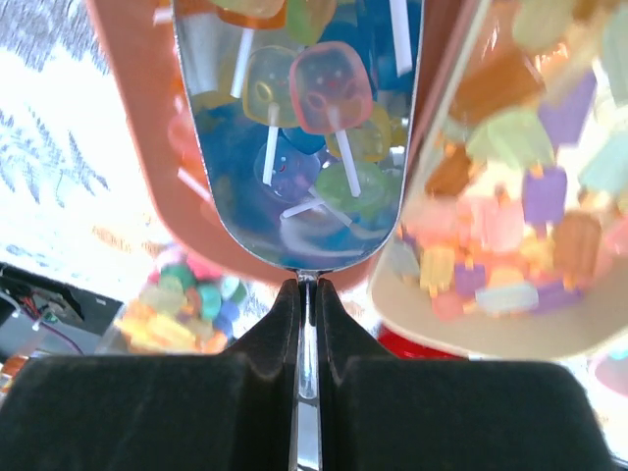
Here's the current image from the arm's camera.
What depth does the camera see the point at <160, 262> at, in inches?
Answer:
Somewhere near 10.4 inches.
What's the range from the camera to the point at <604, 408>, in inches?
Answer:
Estimated at 11.3 inches.
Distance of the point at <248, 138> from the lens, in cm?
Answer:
It's 11.1 centimeters away.
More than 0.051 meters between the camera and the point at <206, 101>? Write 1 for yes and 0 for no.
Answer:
1
